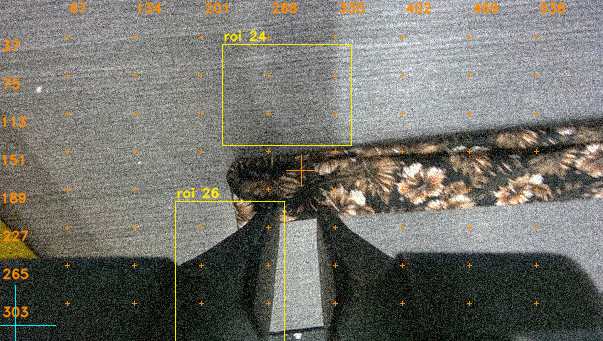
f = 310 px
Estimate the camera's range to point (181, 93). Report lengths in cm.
12.5 centimeters
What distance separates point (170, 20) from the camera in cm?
10.9 centimeters
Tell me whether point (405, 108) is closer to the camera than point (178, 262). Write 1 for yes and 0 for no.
1
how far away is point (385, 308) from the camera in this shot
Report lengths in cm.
4.0 centimeters
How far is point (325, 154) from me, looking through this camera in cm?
14.8 centimeters
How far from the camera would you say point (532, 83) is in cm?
13.8 centimeters
